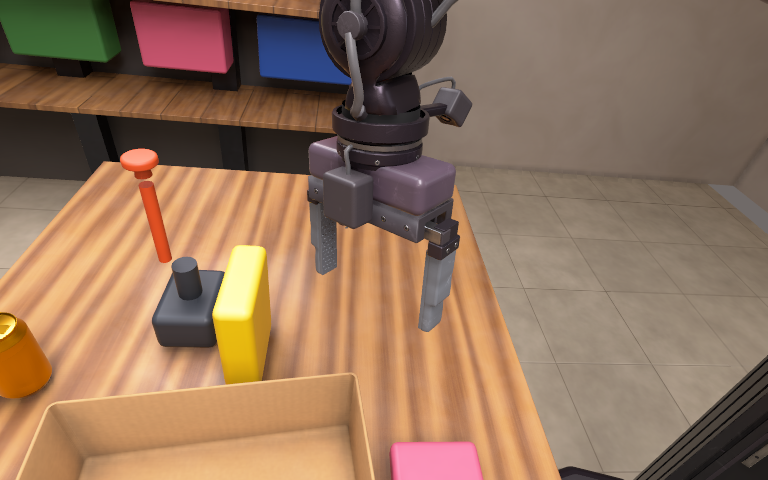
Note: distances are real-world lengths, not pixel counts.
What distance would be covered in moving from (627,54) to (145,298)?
8.844 ft

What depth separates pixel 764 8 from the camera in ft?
7.66

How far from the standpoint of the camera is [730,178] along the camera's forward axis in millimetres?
3027

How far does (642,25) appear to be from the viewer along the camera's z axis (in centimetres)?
235.1

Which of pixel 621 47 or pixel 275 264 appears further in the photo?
pixel 621 47

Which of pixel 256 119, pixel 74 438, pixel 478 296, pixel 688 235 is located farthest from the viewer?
pixel 688 235

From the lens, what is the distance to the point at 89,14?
1.50 meters

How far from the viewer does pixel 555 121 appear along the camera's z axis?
2.67m

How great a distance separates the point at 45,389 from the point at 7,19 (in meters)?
1.52

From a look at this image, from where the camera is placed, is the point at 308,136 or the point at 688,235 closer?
the point at 308,136

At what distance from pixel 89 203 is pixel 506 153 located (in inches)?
93.42

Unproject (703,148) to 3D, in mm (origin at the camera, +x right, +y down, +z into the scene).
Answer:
(2089, -598, 2861)

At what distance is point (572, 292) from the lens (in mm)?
2004

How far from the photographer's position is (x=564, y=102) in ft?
8.53

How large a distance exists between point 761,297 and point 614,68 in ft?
4.62

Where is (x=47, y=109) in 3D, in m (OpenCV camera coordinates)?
(-1.199, -0.465, 1.560)

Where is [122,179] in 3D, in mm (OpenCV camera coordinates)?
(-617, -143, 1033)

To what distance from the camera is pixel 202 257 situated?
33.89 inches

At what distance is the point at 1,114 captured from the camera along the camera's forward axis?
6.290ft

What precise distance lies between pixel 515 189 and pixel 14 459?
2.54 metres

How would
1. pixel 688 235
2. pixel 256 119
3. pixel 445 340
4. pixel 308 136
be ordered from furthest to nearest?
pixel 688 235 > pixel 308 136 > pixel 256 119 > pixel 445 340

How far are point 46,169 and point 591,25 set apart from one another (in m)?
2.85

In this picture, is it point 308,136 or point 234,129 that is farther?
point 308,136
